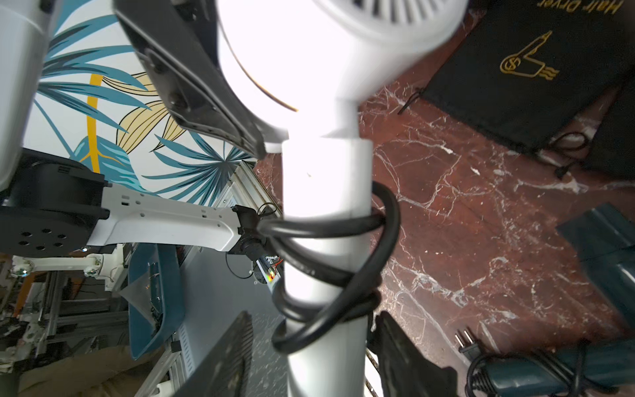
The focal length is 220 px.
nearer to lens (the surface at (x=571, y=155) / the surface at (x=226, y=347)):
the surface at (x=226, y=347)
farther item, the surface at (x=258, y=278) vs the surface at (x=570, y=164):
the surface at (x=258, y=278)
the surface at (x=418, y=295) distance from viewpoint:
13.7 inches
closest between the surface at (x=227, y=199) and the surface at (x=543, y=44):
the surface at (x=543, y=44)
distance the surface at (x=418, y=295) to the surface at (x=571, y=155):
10.4 inches
